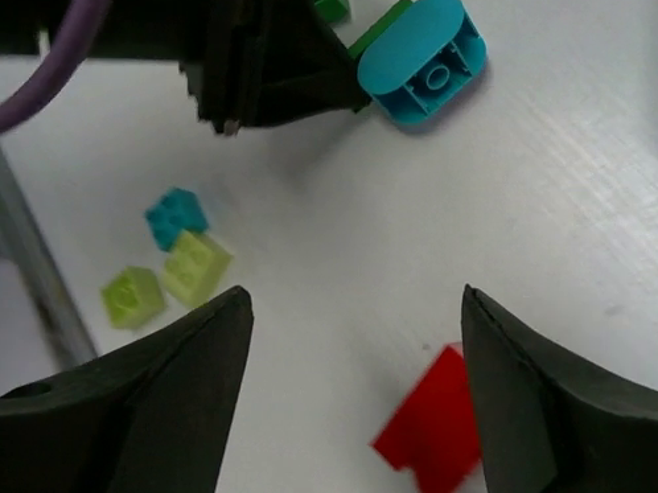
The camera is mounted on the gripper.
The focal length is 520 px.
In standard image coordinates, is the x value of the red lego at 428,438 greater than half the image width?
yes
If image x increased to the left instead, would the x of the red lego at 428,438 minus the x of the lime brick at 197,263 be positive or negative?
negative
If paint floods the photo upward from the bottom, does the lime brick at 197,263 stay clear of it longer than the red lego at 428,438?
yes
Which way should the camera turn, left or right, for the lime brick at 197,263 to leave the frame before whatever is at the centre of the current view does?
right
